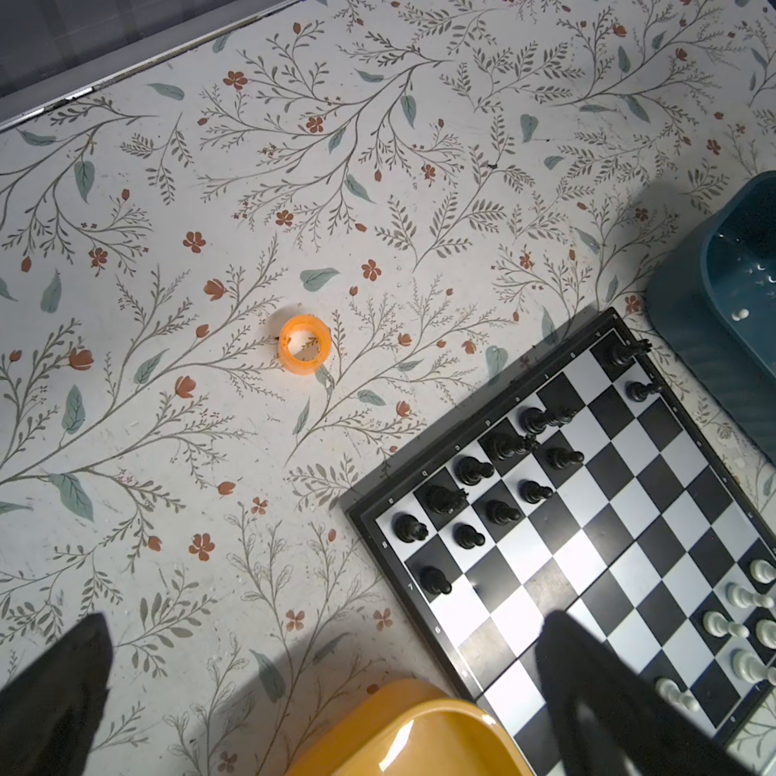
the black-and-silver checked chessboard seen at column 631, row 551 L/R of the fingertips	right
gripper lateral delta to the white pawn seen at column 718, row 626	11.5 inches right
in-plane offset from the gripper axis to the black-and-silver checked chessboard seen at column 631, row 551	9.3 inches right, 6.4 inches down
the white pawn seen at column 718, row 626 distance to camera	12.6 inches
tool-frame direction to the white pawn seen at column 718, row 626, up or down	down
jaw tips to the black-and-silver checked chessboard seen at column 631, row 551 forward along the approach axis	7.0 inches
